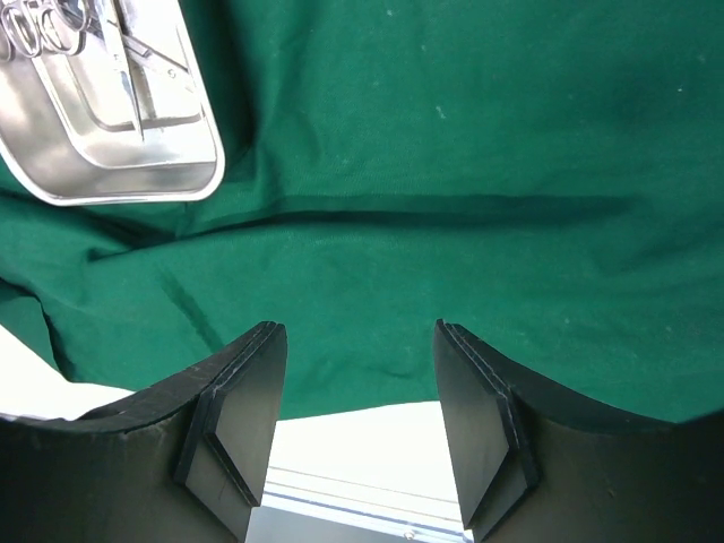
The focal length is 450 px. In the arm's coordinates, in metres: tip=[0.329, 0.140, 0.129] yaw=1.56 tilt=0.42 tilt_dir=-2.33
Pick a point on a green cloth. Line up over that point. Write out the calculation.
Green cloth: pixel (493, 166)
Going straight down, the gripper lands at: (421, 188)
Gap right in the image: about 0.036 m
Gap up in the image: about 0.016 m
Image right, in the arm's axes = (cos(yaw), sin(yaw)) = (cos(1.56), sin(1.56)) = (0.011, 1.000)
Image up, in the arm's axes = (-sin(yaw), cos(yaw)) = (-1.000, 0.011)
Move = gap right * image right + gap up * image up = 0.036 * (0.011, 1.000) + 0.016 * (-1.000, 0.011) = (-0.016, 0.036) m
New position = tip + move = (0.329, 0.140) + (-0.016, 0.036) = (0.313, 0.176) m
Distance to move = sqrt((-0.016)^2 + 0.036^2) = 0.039 m
Lined up already (within 0.02 m)? 0.039 >= 0.02, so no
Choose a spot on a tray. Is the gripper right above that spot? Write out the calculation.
Tray: pixel (71, 146)
Going straight down, the gripper lands at: (421, 188)
Gap right in the image: about -0.239 m
Gap up in the image: about 0.000 m
Image right, in the arm's axes = (cos(yaw), sin(yaw)) = (cos(1.56), sin(1.56)) = (0.011, 1.000)
Image up, in the arm's axes = (-sin(yaw), cos(yaw)) = (-1.000, 0.011)
Move = gap right * image right + gap up * image up = -0.239 * (0.011, 1.000) + 0.000 * (-1.000, 0.011) = (-0.003, -0.239) m
New position = tip + move = (0.329, 0.140) + (-0.003, -0.239) = (0.326, -0.099) m
Distance to move = sqrt((-0.003)^2 + (-0.239)^2) = 0.239 m
Lined up (within 0.02 m)? 0.239 >= 0.02, so no
